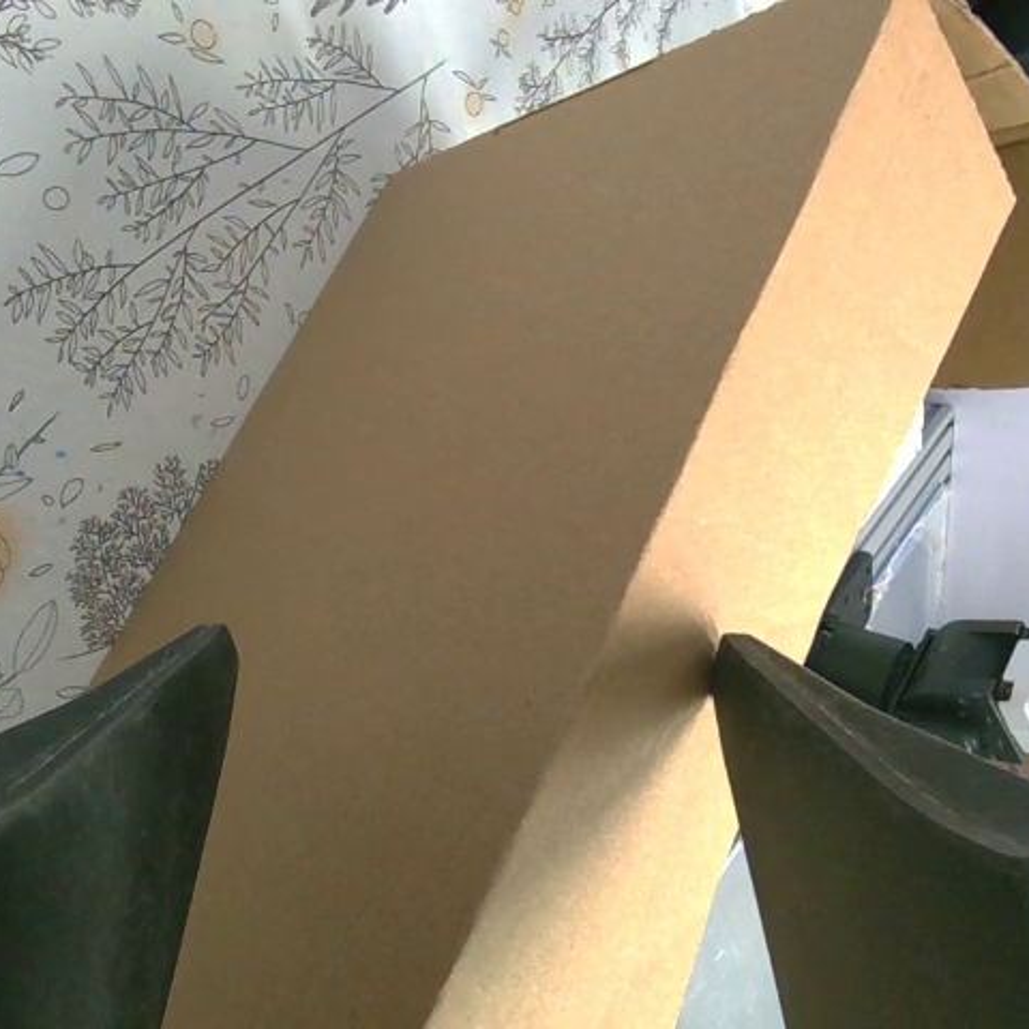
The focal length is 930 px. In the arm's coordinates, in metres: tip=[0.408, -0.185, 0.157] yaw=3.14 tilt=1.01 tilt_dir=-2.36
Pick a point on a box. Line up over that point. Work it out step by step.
Box: at (549, 476)
Spot straight below the gripper: (475, 640)
Offset right in the image ≈ 0.016 m
Offset up in the image ≈ 0.025 m
Image right, in the arm's axes = (cos(yaw), sin(yaw)) = (cos(3.14), sin(3.14)) = (-1.000, 0.002)
Image up, in the arm's axes = (-sin(yaw), cos(yaw)) = (-0.002, -1.000)
Move = offset right × image right + offset up × image up = 0.016 × (-1.000, 0.002) + 0.025 × (-0.002, -1.000) = (-0.016, -0.025) m
Goal = tip + move = (0.408, -0.185) + (-0.016, -0.025) = (0.392, -0.210) m
Distance to move = √((-0.016)² + (-0.025)²) = 0.030 m
Already lined up (within 0.02 m)? 0.030 ≥ 0.02, so no
